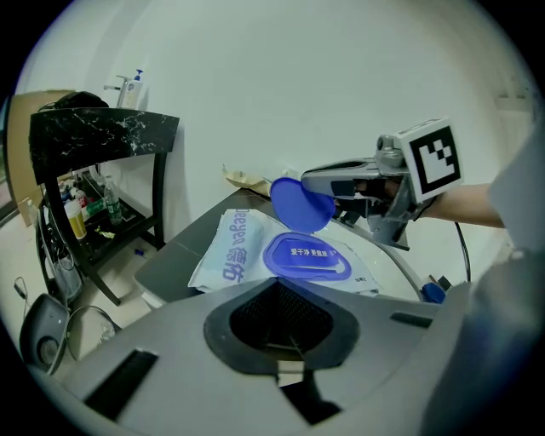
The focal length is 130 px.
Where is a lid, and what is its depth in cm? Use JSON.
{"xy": [305, 211], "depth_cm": 18.9}
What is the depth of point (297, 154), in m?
0.434
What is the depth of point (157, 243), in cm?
61.9
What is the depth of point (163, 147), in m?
0.374
